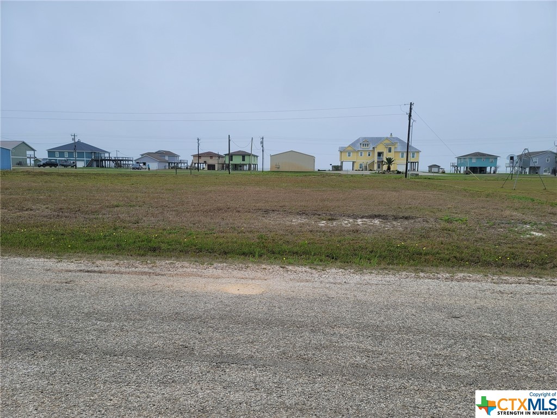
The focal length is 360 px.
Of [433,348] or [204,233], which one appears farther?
[204,233]

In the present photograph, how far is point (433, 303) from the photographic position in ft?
18.9

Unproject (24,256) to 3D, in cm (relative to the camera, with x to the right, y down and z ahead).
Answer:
(-602, 112, 862)

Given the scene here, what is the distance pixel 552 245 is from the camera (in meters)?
10.4

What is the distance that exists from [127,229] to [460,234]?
36.3ft

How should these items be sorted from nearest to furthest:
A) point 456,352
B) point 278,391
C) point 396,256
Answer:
point 278,391 < point 456,352 < point 396,256

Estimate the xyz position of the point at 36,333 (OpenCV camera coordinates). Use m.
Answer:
(-2.97, 1.53, 4.45)

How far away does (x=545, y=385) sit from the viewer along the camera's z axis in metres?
3.61

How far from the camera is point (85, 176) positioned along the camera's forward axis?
133 feet

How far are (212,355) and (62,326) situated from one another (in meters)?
2.15

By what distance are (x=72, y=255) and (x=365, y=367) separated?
306 inches

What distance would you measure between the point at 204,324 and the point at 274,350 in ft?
3.80

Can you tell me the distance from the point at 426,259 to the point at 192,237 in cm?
663

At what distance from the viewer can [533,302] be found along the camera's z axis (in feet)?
19.5

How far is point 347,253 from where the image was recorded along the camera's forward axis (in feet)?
31.7

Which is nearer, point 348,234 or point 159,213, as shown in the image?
point 348,234

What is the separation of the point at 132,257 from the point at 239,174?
169ft

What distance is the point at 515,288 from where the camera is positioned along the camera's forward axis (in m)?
6.73

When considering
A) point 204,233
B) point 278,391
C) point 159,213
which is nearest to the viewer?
point 278,391

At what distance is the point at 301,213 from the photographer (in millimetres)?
16328

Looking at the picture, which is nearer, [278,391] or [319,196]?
[278,391]

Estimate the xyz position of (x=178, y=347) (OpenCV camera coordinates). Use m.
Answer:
(-1.15, 1.59, 4.18)

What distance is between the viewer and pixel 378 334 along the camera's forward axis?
4.55m
